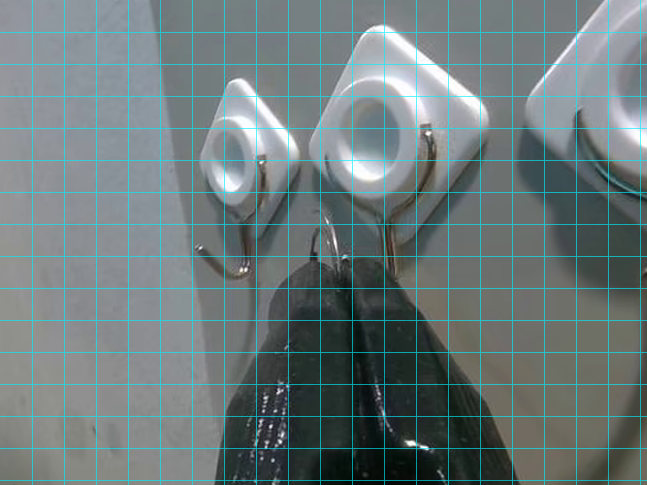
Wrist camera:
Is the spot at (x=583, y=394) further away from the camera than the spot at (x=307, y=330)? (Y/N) Y
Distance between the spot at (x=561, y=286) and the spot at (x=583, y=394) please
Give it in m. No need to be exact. 0.02 m
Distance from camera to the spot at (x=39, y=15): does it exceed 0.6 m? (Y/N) N
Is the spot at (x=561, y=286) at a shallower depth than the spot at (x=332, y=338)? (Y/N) N
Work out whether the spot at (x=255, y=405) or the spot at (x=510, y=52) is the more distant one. the spot at (x=510, y=52)
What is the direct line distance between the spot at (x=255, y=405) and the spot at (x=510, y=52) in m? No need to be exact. 0.08 m
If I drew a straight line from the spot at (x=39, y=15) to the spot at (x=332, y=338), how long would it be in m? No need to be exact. 0.30 m
